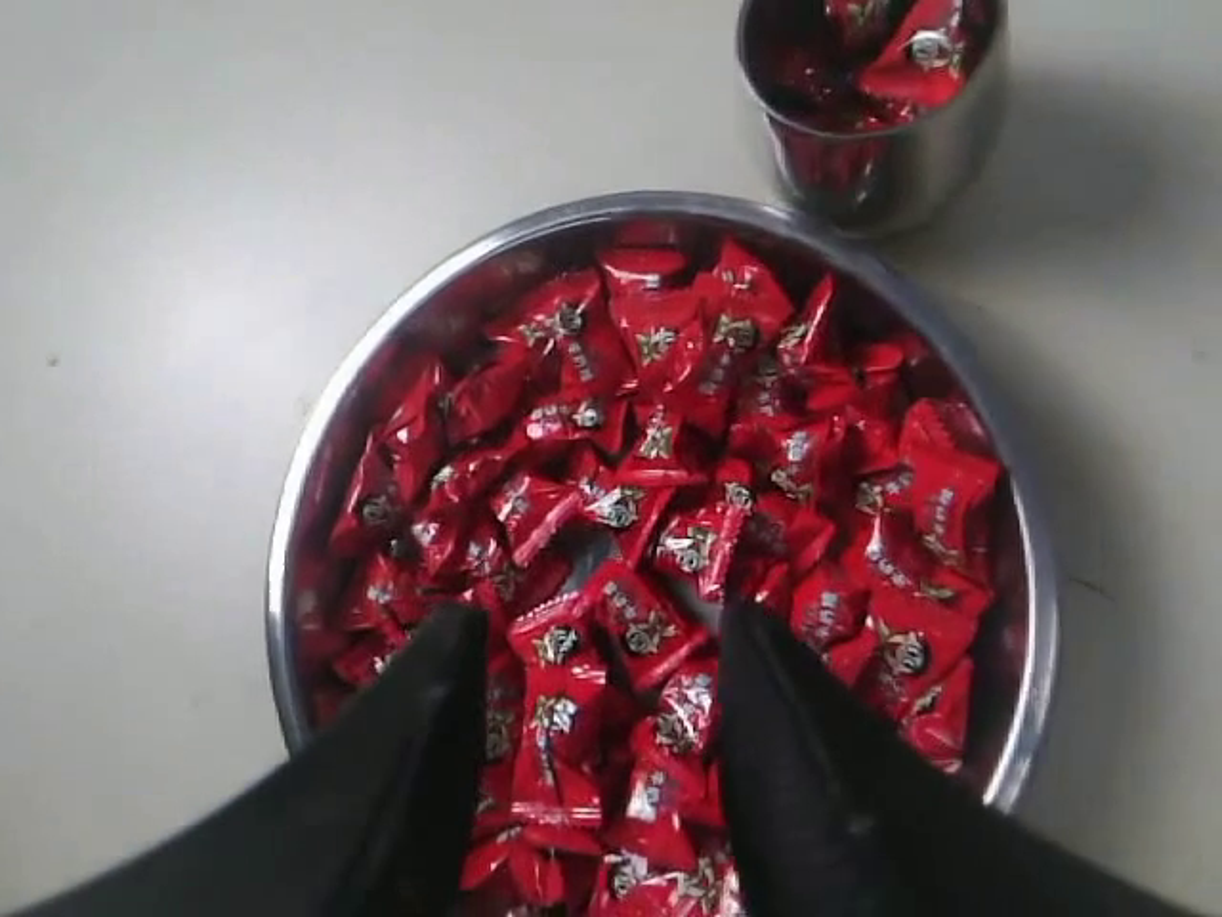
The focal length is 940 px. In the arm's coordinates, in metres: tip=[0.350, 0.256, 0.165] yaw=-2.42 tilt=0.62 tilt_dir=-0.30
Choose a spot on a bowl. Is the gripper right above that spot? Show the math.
Bowl: at (455, 297)
Spot straight below the gripper: (800, 616)
Gap right in the image ≈ -0.109 m
Gap up in the image ≈ 0.102 m
Image right, in the arm's axes = (cos(yaw), sin(yaw)) = (cos(-2.42), sin(-2.42)) = (-0.751, -0.661)
Image up, in the arm's axes = (-sin(yaw), cos(yaw)) = (0.661, -0.751)
Move = gap right × image right + gap up × image up = -0.109 × (-0.751, -0.661) + 0.102 × (0.661, -0.751) = (0.149, -0.005) m
Goal = tip + move = (0.350, 0.256) + (0.149, -0.005) = (0.499, 0.251) m
Length of the move = √(0.149² + (-0.005)²) = 0.149 m
Lined up (within 0.02 m)? 0.149 ≥ 0.02, so no
